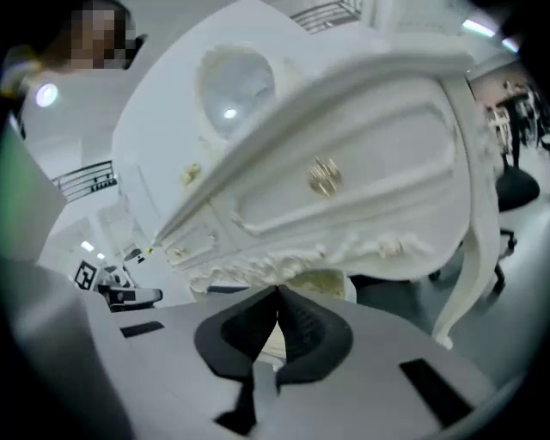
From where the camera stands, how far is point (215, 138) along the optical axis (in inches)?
23.05

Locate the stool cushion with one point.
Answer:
(323, 281)

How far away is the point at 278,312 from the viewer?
9.7 centimetres

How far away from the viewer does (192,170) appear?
666 mm
